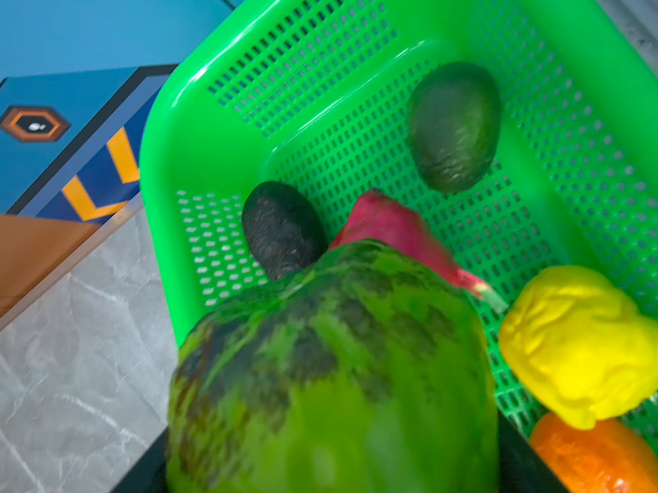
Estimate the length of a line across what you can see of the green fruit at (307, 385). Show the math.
Physical span ≈ 6.3 cm
Edges: (171, 385), (492, 385)
Apparent span = 492 − 171 = 321 px
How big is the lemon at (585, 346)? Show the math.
Physical span ≈ 6.0 cm
Edges: (541, 402), (626, 295)
Apparent span = √((626 − 541)² + (402 − 295)²) = 137 px
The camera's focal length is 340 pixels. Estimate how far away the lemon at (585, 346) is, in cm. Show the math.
Depth = focal length × physical span ÷ apparent span = 340 × 6.0 ÷ 137 = 14.9 cm
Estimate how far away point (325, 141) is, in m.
0.293
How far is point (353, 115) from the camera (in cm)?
28.4
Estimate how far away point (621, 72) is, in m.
0.131
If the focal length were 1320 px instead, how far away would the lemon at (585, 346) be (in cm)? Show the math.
Depth = focal length × physical span ÷ apparent span = 1320 × 6.0 ÷ 137 = 57.8 cm
